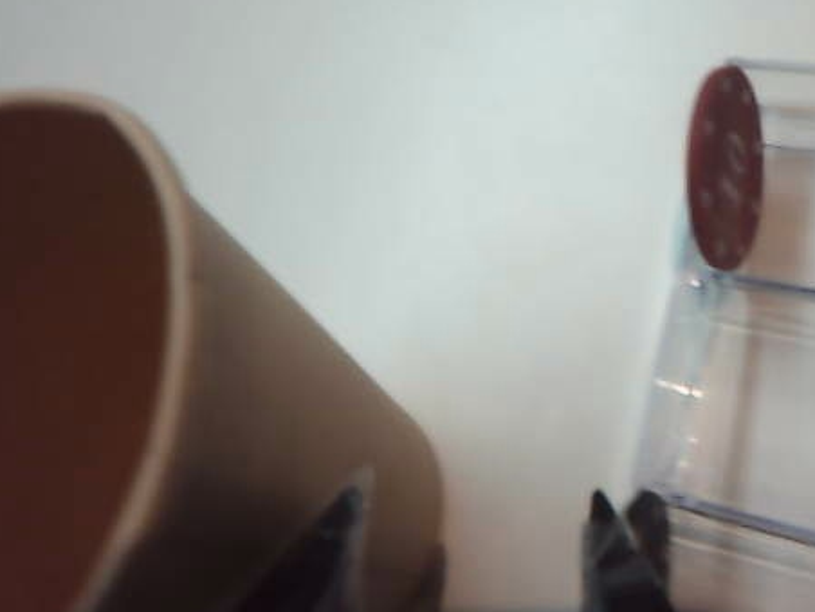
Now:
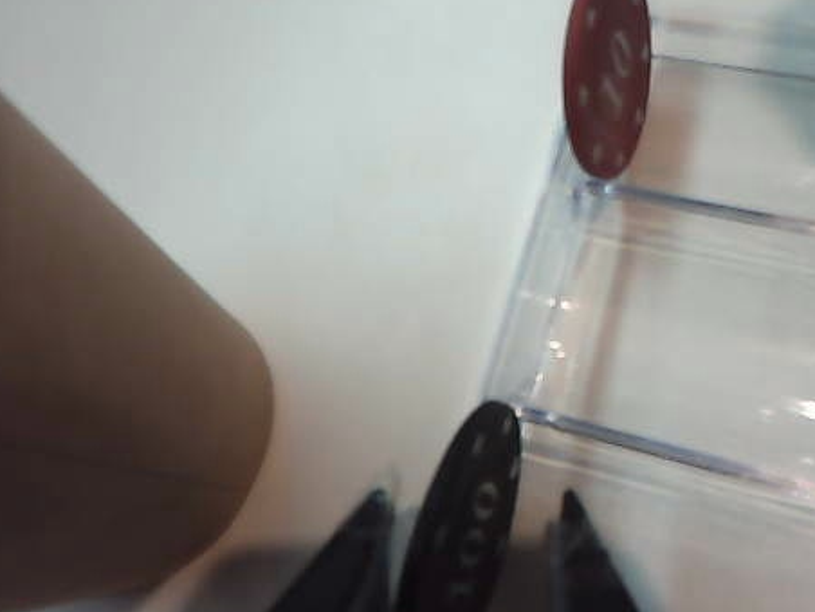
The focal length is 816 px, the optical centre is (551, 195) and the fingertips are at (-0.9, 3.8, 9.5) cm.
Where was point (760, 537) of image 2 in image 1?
out of view
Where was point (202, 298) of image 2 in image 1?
[380, 393]
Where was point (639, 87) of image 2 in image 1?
[754, 180]
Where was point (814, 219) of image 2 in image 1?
out of view
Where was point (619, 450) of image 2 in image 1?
[762, 535]
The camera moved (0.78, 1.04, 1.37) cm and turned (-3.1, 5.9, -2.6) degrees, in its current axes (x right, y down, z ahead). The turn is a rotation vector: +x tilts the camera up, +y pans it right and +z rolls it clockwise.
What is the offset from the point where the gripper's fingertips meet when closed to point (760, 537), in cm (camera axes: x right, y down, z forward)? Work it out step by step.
Same point in image 1: out of view, so can't triangulate
Estimated depth ≈ 12.7 cm
Right of the camera = (x − centre x) × depth ÷ focal length = (760 − 551) × 12.7 ÷ 816 = 3.3 cm
Down from the camera = (y − centre y) × depth ÷ focal length = (537 − 195) × 12.7 ÷ 816 = 5.3 cm
From the fingertips = (right, down, depth) − fingertips = (3.3, 5.3, 12.7) − (-0.9, 3.8, 9.5) = (4.2, 1.5, 3.2) cm
Between the fingers? no
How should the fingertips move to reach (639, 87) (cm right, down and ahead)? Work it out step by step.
Same point in image 1: (754, 180)
Lens distortion: small
Corrected for the turn = (754, 180) rotated by (3.1, -5.9, 2.6) degrees = (668, 144)
Parallax in y = 144 − 87 = 57 px
Pixels from centre = 144 − 195 = -51 px
Depth = (focal length × move down − pixels from centre × move ahead) ÷ parallax = (816 × 1.04 − (-51) × 1.37) ÷ 57 = (848.64 − (-69.87)) ÷ 57 = 918.51 ÷ 57 = 16.1 cm
Right of the camera = (x − centre x) × depth ÷ focal length = (639 − 551) × 16.1 ÷ 816 = 1.7 cm
Down from the camera = (y − centre y) × depth ÷ focal length = (87 − 195) × 16.1 ÷ 816 = -2.1 cm
From the fingertips = (right, down, depth) − fingertips = (1.7, -2.1, 16.1) − (-0.9, 3.8, 9.5) = (2.6, -5.9, 6.6) cm
Between the fingers? no
